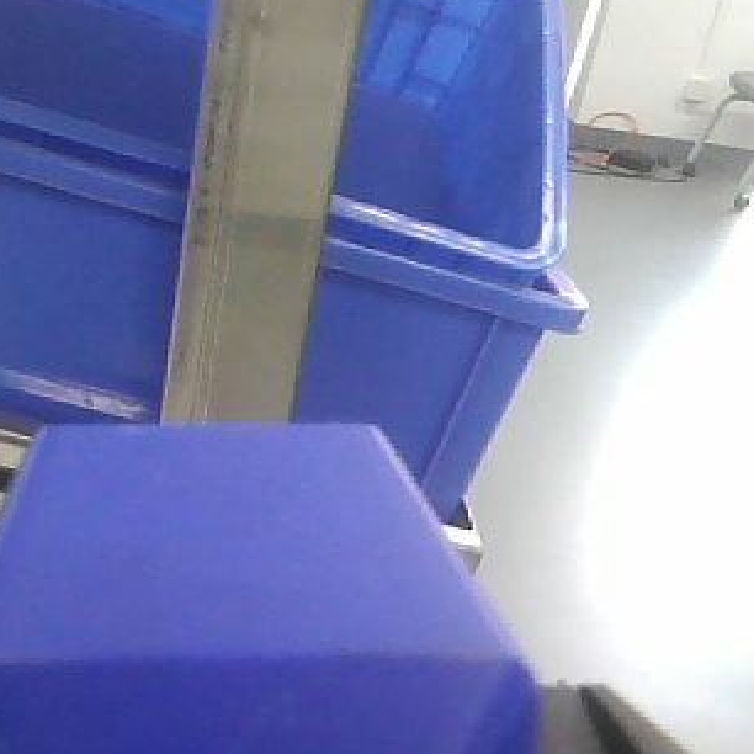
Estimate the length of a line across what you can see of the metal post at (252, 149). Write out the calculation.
Actual size ≈ 6.2 cm
Opposite edges: (197, 142), (336, 162)
Apparent size = √((336 − 197)² + (162 − 142)²) = 140 px
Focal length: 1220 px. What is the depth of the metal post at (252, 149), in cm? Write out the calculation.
Distance = focal length × actual size / apparent size = 1220 × 6.2 / 140 = 54.0 cm
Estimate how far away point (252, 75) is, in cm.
51.8
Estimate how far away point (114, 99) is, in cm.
87.0
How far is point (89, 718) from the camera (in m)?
0.072
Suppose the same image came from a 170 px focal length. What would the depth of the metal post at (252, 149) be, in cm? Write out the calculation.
Distance = focal length × actual size / apparent size = 170 × 6.2 / 140 = 7.5 cm
